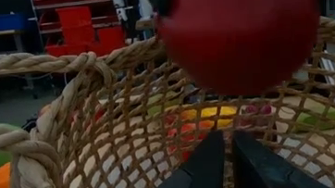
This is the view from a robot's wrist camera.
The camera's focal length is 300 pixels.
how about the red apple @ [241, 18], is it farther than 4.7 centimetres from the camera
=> yes
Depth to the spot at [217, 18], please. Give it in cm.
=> 11.2 centimetres
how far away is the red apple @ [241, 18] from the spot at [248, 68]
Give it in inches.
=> 0.8 inches
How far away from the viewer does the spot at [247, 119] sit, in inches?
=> 11.2 inches
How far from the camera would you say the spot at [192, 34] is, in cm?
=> 13.3 centimetres
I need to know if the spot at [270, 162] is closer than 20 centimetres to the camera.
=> yes
